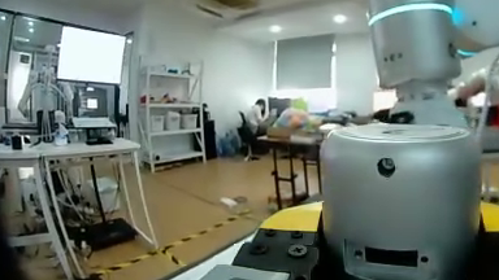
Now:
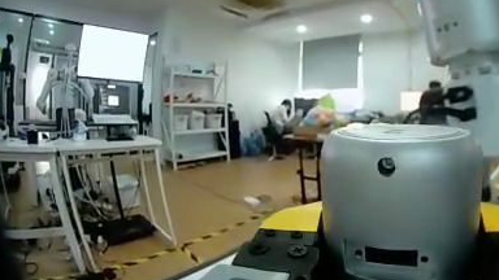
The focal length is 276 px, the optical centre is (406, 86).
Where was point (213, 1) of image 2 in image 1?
[189, 0]
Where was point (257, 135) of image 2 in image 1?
[233, 135]
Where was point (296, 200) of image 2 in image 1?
[272, 201]
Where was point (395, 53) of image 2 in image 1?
[367, 53]
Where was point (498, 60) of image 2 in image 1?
[441, 86]
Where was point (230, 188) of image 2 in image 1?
[207, 190]
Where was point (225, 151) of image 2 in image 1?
[201, 151]
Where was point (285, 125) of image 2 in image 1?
[259, 125]
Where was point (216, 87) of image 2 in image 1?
[191, 87]
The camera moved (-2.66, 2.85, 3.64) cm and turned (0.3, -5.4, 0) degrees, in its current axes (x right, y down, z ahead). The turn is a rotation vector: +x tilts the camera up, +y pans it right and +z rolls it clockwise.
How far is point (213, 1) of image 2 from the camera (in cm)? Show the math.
Same point in image 1: (189, 0)
Lens distortion: too large to triangulate
Depth: about 344.5 cm
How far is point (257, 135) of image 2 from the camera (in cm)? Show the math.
Same point in image 1: (233, 135)
Lens distortion: too large to triangulate
Depth: about 482.1 cm
